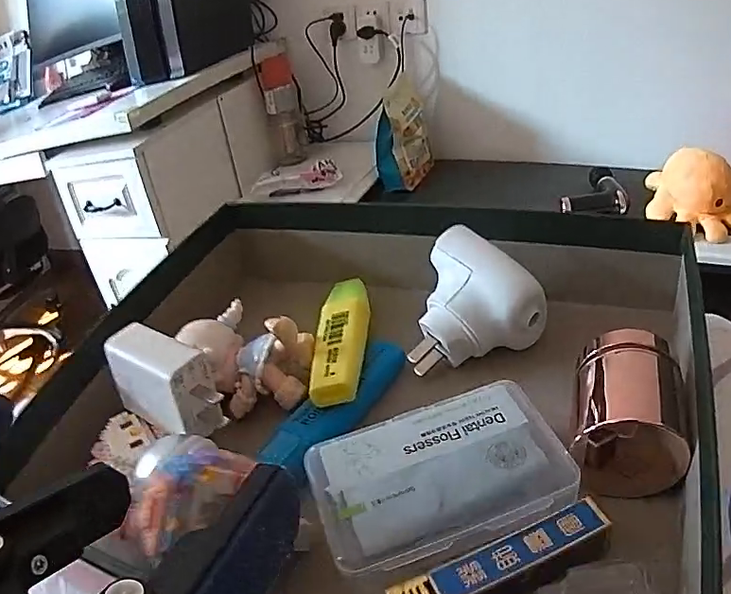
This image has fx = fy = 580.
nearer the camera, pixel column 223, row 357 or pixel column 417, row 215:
pixel column 223, row 357
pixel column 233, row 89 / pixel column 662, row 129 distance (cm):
94
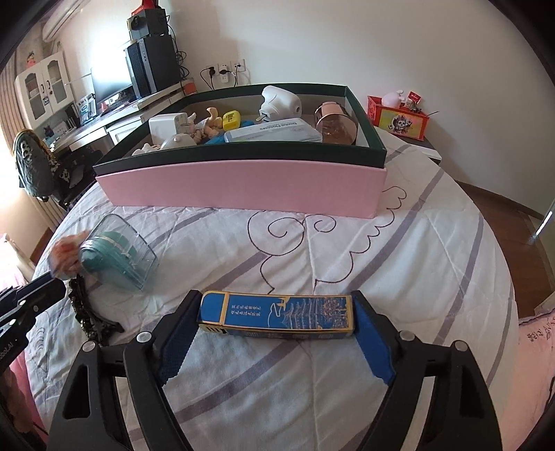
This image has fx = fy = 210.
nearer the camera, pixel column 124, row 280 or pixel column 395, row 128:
pixel column 124, row 280
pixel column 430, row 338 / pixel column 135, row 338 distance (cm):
15
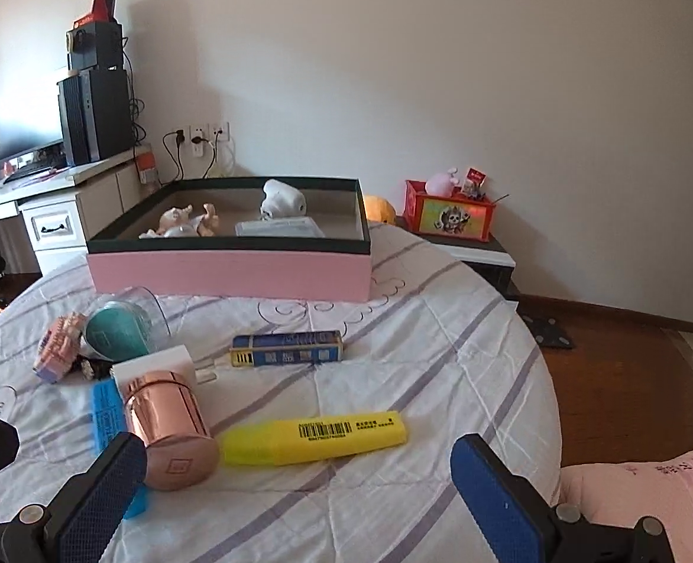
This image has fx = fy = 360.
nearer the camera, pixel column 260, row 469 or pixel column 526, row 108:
pixel column 260, row 469
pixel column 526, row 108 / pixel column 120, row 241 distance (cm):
160
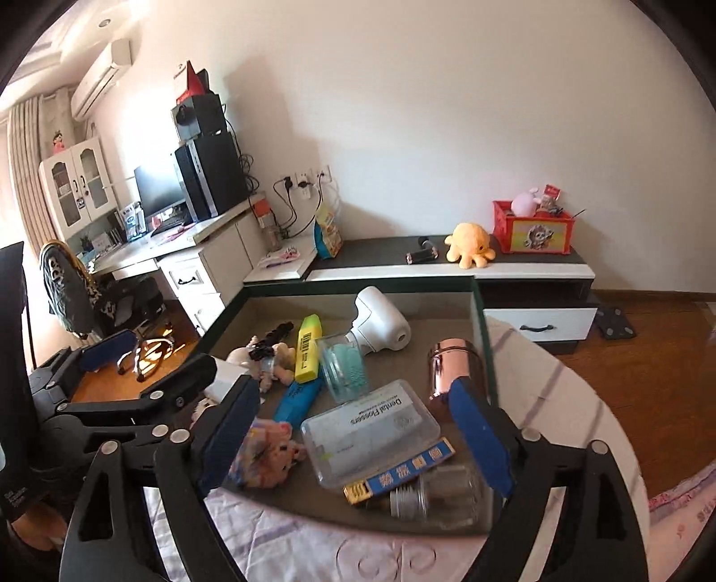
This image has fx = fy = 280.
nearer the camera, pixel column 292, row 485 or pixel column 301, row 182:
pixel column 292, row 485
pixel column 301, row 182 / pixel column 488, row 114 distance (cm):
89
